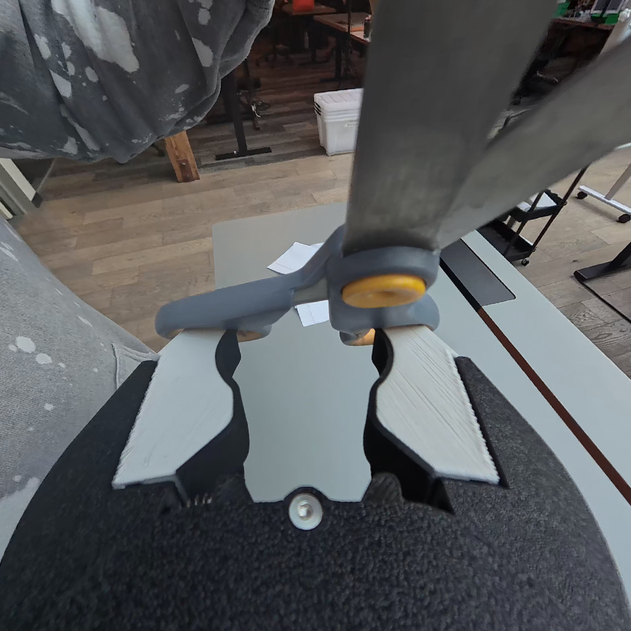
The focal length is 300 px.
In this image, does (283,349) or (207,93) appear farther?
(283,349)

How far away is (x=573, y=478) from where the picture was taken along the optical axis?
0.471 m

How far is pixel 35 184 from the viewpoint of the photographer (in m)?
2.676

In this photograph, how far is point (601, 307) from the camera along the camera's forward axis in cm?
168.4

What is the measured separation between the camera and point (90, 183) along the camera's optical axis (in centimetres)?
271.0

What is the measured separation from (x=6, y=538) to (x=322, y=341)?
0.544 m

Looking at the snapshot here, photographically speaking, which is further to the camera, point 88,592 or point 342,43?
point 342,43

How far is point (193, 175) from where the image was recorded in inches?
104.26

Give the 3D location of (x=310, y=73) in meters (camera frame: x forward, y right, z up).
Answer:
(5.032, -0.095, 4.010)

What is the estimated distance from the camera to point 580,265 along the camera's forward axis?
6.281 feet

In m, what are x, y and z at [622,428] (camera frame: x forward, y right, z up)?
(0.520, 0.521, -0.194)

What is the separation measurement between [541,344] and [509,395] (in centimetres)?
15.9

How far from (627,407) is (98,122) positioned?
2.843ft

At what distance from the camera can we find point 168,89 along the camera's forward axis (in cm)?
25.0

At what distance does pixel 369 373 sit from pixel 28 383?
0.518m

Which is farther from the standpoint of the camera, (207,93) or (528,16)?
(207,93)

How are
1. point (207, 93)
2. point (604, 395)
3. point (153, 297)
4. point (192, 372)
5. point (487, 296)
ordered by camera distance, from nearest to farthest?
point (192, 372)
point (207, 93)
point (604, 395)
point (487, 296)
point (153, 297)

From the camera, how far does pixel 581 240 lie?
2070mm

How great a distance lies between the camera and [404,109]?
4.9cm

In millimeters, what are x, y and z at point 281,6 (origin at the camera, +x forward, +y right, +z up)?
(4834, -553, 4921)

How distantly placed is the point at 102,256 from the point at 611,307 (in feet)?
10.310

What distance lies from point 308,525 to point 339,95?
136.41 inches

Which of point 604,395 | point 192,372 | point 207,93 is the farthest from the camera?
point 604,395
